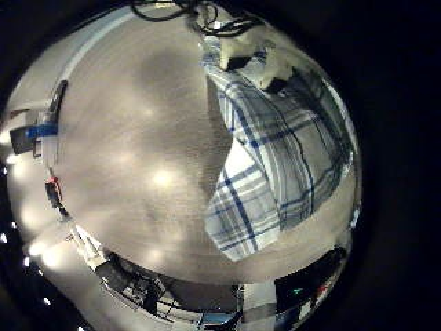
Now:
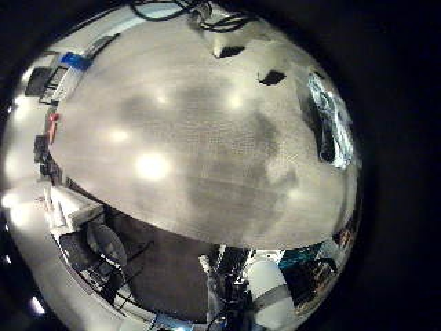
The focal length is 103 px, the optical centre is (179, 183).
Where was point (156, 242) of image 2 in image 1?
hidden
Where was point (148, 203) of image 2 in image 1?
[134, 256]
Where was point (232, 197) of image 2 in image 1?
[178, 258]
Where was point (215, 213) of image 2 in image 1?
[172, 265]
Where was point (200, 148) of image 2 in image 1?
[141, 227]
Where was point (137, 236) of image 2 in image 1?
hidden
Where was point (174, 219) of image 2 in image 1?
[152, 266]
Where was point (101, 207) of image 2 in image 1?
hidden
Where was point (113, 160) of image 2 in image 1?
[104, 229]
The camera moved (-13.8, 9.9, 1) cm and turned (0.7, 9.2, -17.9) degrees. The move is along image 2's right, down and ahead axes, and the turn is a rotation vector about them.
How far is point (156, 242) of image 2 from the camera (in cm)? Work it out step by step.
In image 1: hidden, so can't triangulate
Depth by eye ≈ 115.1 cm
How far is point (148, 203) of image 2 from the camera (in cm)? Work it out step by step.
In image 1: (134, 256)
Lens distortion: too large to triangulate
Depth by eye ≈ 17.1 cm
